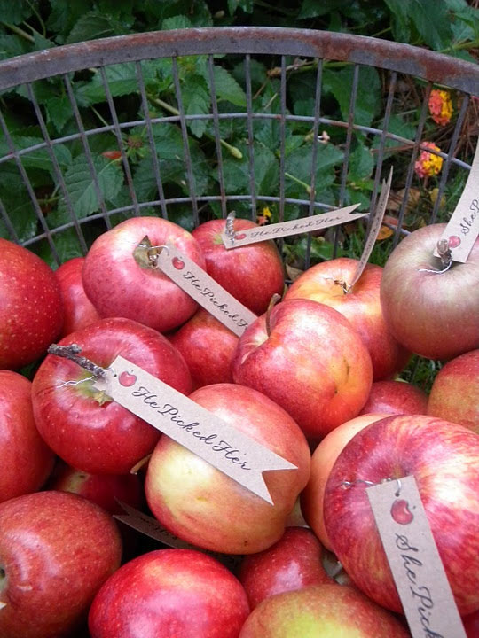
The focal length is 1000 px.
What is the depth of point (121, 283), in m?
0.531
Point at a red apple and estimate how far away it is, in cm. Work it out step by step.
Location: (219, 494)
Endpoints: (184, 540), (279, 408)
Span in pixels = sqrt((279 - 184)**2 + (540 - 408)**2) = 163 px
Real span ~ 7.2 cm
Distance = focal length * real span / span in pixels = 1000 * 7.2 / 163 = 44.2 cm
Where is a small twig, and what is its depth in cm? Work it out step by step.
Location: (76, 358)
Endpoints: (51, 344), (105, 373)
Span in pixels = sqrt((105 - 51)**2 + (373 - 344)**2) = 61 px
Real span ~ 2.7 cm
Distance = focal length * real span / span in pixels = 1000 * 2.7 / 61 = 44.3 cm
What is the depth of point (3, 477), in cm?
48.4
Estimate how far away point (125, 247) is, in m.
0.542
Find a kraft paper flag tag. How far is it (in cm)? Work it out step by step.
Location: (192, 425)
Endpoints: (106, 370), (273, 503)
Span in pixels = sqrt((273 - 106)**2 + (503 - 370)**2) = 213 px
Real span ~ 9.3 cm
Distance = focal length * real span / span in pixels = 1000 * 9.3 / 213 = 43.7 cm
